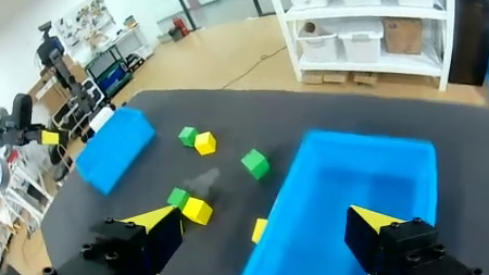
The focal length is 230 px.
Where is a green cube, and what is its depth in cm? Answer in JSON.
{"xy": [255, 161], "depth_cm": 35.4}
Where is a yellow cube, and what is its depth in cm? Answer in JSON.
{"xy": [197, 210], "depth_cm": 31.8}
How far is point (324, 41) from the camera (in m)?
1.441
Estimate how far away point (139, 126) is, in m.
0.505
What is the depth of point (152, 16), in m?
4.193
